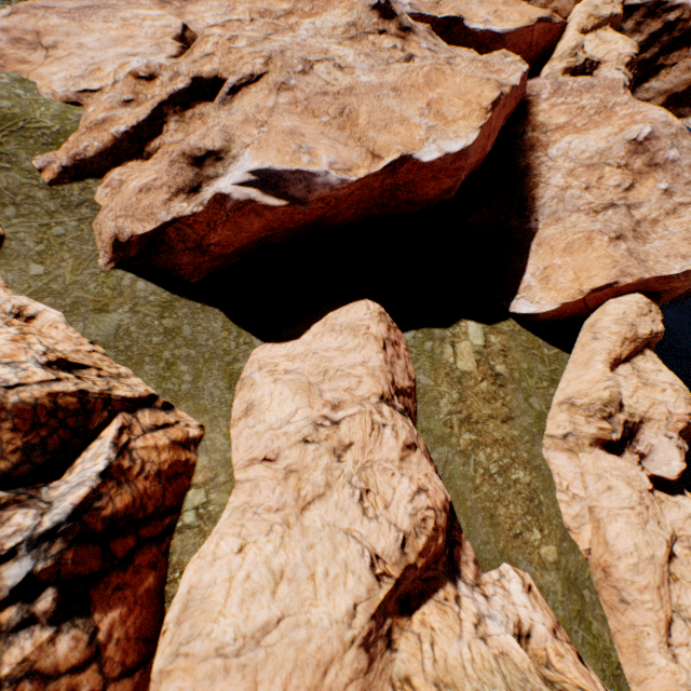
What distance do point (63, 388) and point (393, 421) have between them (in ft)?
41.9

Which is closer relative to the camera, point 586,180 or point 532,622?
point 532,622

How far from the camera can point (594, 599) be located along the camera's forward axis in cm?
1717

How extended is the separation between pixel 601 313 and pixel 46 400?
99.1ft

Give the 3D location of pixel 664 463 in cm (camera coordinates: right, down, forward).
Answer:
(1905, 706, 2062)

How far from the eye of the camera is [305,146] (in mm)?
19875

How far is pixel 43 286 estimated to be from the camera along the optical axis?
1755 centimetres

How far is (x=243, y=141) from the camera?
19.1 meters

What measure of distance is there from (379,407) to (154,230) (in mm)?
15020

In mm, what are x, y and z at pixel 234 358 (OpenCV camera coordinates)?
(-5951, 726, 18578)

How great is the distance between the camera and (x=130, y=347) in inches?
683

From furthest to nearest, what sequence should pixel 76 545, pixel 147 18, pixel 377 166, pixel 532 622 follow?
1. pixel 147 18
2. pixel 377 166
3. pixel 532 622
4. pixel 76 545

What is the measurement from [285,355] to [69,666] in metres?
12.8

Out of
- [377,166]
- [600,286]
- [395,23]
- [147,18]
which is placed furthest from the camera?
[395,23]

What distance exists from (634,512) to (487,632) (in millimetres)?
10880

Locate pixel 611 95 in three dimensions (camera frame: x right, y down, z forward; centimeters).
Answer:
(2597, -2439, 3372)

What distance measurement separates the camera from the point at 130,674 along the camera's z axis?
991cm

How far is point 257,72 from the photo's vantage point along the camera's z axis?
76.8 feet

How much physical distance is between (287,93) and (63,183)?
49.5ft

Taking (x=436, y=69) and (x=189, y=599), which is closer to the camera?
(x=189, y=599)

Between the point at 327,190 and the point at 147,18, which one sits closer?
the point at 327,190

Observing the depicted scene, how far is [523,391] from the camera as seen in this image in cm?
2311

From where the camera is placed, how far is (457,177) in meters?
25.1
